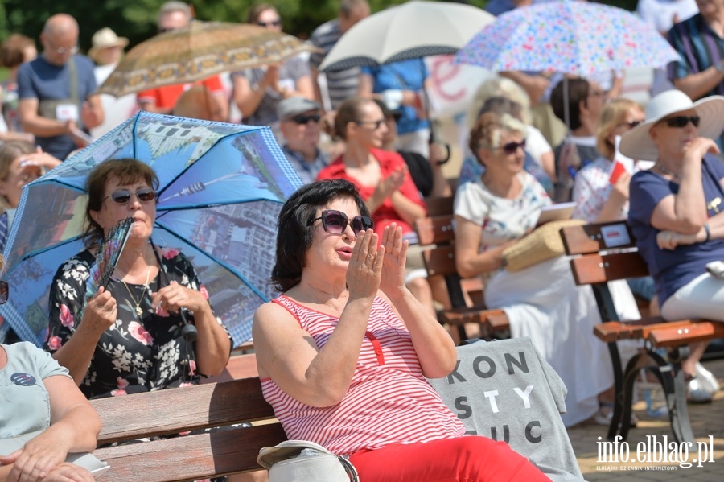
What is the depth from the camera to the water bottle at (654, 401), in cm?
1359.4
